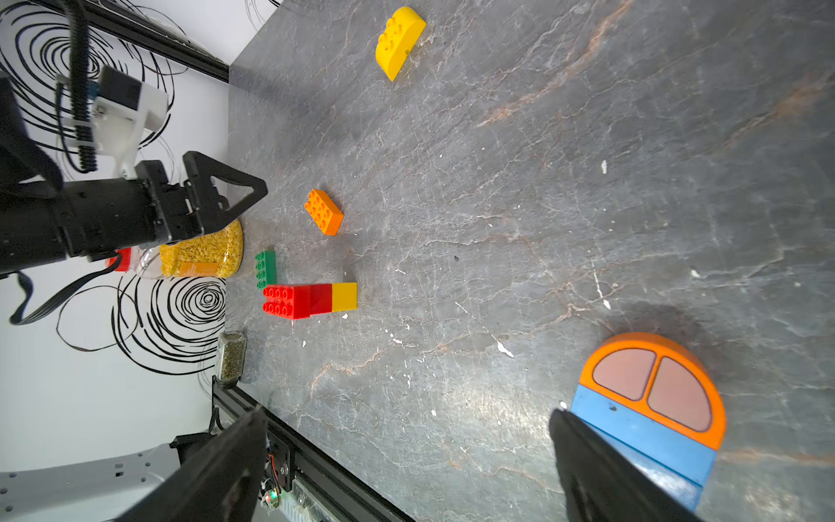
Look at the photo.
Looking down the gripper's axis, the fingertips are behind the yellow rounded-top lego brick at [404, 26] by 31.6 cm.
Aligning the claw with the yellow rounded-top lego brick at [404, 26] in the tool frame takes 0.8 cm left and 15.7 cm up.
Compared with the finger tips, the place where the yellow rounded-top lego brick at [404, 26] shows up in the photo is higher.
